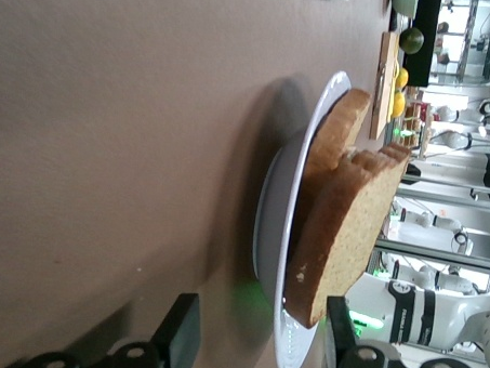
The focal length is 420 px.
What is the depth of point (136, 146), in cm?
14.0
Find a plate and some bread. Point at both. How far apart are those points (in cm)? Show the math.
Plate: at (279, 175), depth ≈ 24.2 cm
Bread: at (348, 211), depth ≈ 22.7 cm
Offset in the image plane ≈ 4.2 cm
Depth offset = 24.2 - 22.7 = 1.5 cm
Distance = √(offset in the image plane² + depth offset²) = √(4.2² + 1.5²) = 4.5 cm
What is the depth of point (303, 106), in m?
0.341
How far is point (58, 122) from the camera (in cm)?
10.7
